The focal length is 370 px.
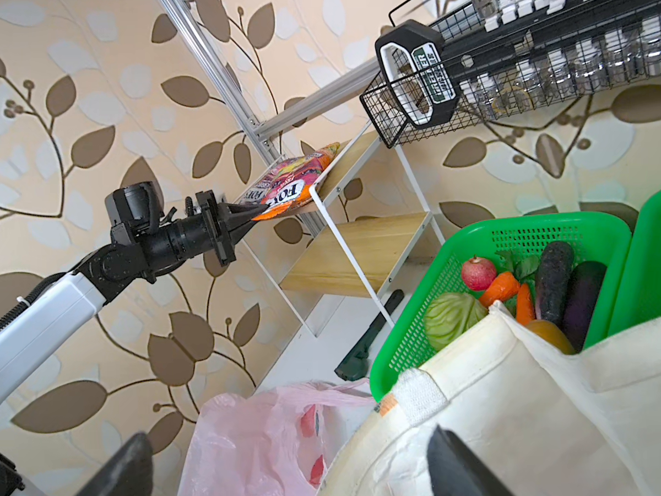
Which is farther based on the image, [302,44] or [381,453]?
[302,44]

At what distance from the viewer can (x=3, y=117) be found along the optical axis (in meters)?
0.607

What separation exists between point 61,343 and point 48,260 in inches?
13.39

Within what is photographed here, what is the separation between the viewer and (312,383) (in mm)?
751

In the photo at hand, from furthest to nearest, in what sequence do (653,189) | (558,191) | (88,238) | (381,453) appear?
1. (88,238)
2. (558,191)
3. (653,189)
4. (381,453)

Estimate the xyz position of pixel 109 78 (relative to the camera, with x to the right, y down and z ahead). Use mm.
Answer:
(-470, -337, 733)

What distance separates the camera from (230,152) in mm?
925

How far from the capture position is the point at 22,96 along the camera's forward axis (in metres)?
0.629

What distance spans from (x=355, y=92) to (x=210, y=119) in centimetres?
38.9

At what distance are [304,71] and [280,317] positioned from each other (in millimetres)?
581

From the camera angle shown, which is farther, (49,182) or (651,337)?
(49,182)

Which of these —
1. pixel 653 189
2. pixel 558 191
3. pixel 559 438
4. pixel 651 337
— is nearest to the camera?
pixel 651 337

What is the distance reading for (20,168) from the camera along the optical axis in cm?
62.3

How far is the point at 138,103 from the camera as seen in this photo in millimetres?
773

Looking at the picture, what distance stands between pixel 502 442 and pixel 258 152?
0.840 m

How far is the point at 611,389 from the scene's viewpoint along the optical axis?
0.241 m

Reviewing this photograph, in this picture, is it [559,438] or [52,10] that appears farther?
[52,10]

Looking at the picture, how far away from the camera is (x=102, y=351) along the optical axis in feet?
2.319

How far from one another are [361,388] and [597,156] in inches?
20.00

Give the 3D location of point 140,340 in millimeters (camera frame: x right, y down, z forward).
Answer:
(-410, 187, 758)

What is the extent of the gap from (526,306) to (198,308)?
2.163ft

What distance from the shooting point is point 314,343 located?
875mm

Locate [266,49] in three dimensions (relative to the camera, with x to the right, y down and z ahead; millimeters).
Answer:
(-139, -402, 781)
